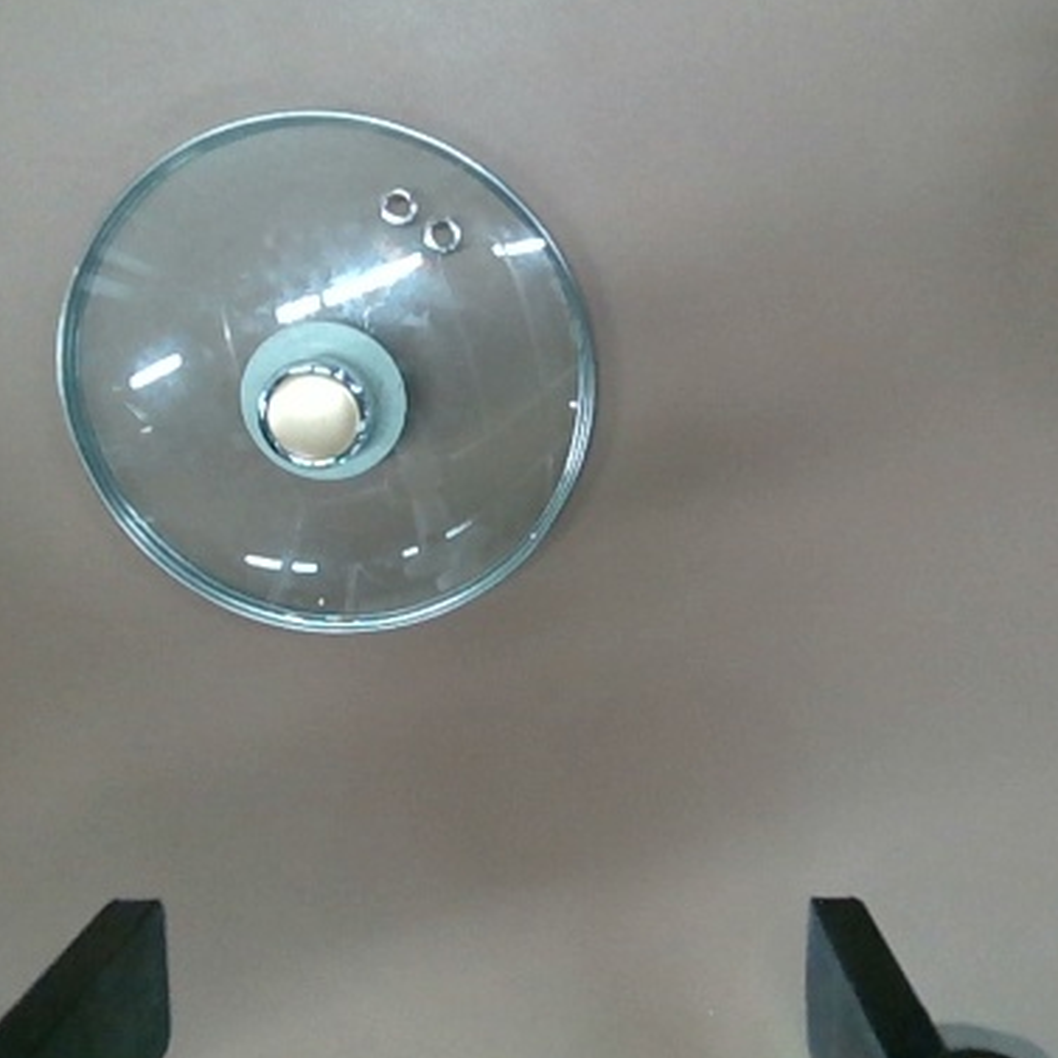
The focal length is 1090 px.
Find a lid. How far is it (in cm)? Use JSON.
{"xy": [324, 408], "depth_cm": 43.8}
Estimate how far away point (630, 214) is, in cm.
47.8
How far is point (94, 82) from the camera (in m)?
0.447
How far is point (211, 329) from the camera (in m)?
0.481
